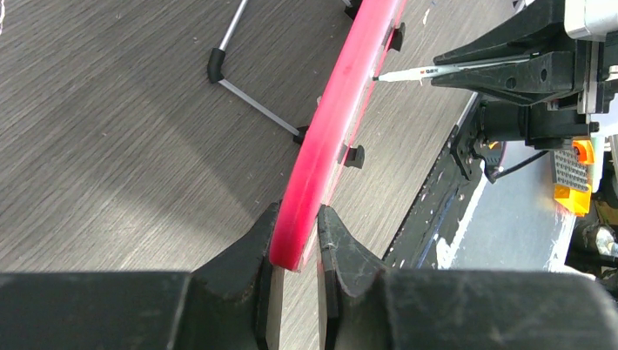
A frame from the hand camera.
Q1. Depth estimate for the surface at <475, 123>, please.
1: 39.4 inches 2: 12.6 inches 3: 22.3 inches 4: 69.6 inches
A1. 3

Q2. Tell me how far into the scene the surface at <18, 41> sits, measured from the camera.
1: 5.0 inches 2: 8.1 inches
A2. 2

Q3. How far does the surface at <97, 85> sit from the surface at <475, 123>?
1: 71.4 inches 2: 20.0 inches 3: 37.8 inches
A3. 2

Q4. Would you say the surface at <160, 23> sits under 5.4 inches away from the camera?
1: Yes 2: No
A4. 2

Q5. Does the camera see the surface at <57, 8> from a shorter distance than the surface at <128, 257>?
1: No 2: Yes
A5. 2

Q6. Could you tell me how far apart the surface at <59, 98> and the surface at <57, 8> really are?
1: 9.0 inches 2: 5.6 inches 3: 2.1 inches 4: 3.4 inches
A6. 3

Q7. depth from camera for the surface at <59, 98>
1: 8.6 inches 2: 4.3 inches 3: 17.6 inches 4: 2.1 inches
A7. 1

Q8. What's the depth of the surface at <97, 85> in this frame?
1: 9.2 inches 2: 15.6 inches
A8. 1

